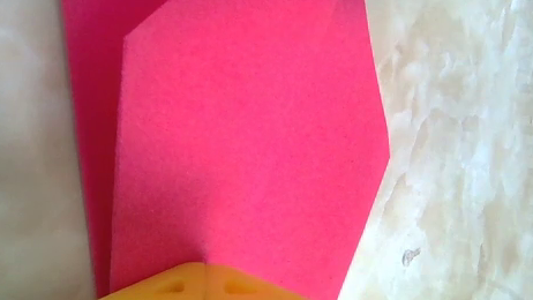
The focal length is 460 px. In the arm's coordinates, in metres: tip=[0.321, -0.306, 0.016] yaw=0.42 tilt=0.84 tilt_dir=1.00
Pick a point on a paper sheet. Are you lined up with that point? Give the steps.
Paper sheet: pixel (232, 72)
Spot straight below the gripper: (193, 282)
Error right in the picture ≈ 0.009 m
Error up in the picture ≈ 0.045 m
Picture right, in the arm's axes = (cos(yaw), sin(yaw)) = (cos(0.42), sin(0.42)) = (0.913, 0.408)
Picture up, in the arm's axes = (-sin(yaw), cos(yaw)) = (-0.408, 0.913)
Move = error right × picture right + error up × picture up = 0.009 × (0.913, 0.408) + 0.045 × (-0.408, 0.913) = (-0.010, 0.045) m
Goal = tip + move = (0.321, -0.306) + (-0.010, 0.045) = (0.311, -0.261) m
Distance to move = √((-0.010)² + 0.045²) = 0.046 m
Lined up (within 0.02 m)? 0.046 ≥ 0.02, so no
